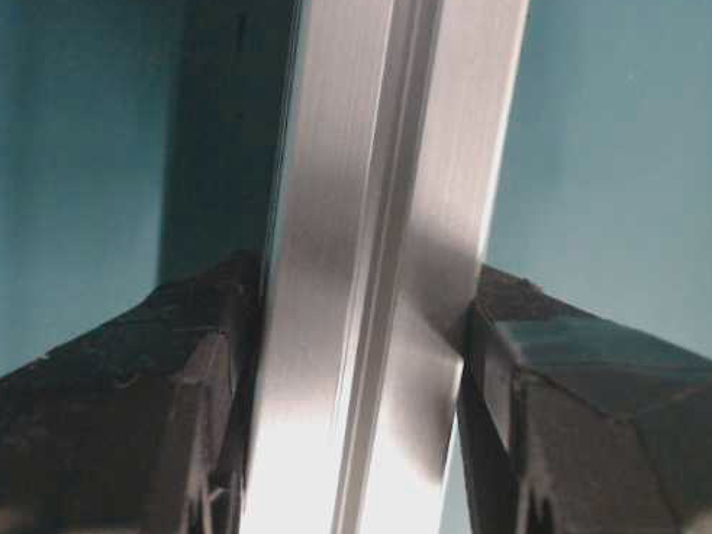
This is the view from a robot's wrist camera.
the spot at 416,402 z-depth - 0.13 m
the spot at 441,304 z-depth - 0.13 m
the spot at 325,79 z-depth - 0.12 m
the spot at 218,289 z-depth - 0.12 m
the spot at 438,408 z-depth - 0.13 m
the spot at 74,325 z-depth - 0.17 m
